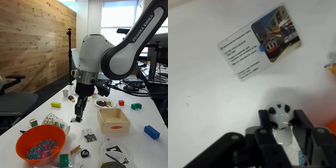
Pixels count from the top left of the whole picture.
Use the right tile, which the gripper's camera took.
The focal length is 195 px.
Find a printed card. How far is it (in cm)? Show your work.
Position in the image: (261, 42)
Edges: (228, 63), (293, 23)
Size in pixels = √((293 - 228)² + (63 - 23)²) = 76 px
Actual size ≈ 8.5 cm
Depth = focal length × actual size / size in pixels = 195 × 8.5 / 76 = 21.8 cm
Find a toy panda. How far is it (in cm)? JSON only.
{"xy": [281, 117], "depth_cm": 15.9}
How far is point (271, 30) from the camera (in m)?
0.215
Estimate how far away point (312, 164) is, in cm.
12.5
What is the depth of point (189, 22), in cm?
20.6
